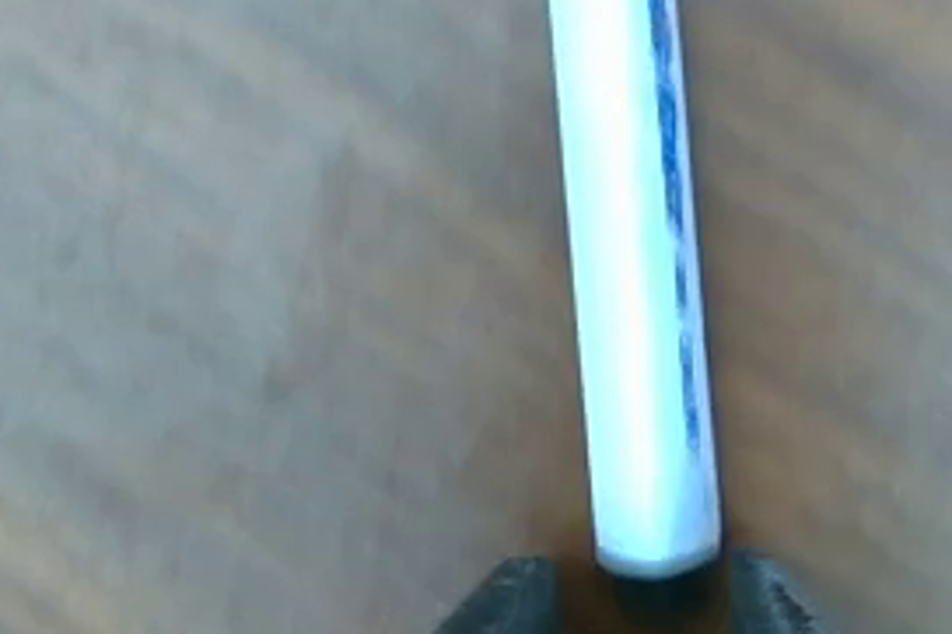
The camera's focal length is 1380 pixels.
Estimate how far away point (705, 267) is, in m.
0.147
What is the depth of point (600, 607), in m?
0.153
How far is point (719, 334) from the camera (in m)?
0.148
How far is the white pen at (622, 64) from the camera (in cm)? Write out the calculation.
Actual size ≈ 1.3 cm
Endpoints: (558, 70), (680, 60)
Size in pixels = sqrt((680 - 558)^2 + (70 - 60)^2) = 122 px
Distance = focal length * actual size / size in pixels = 1380 * 1.3 / 122 = 14.7 cm
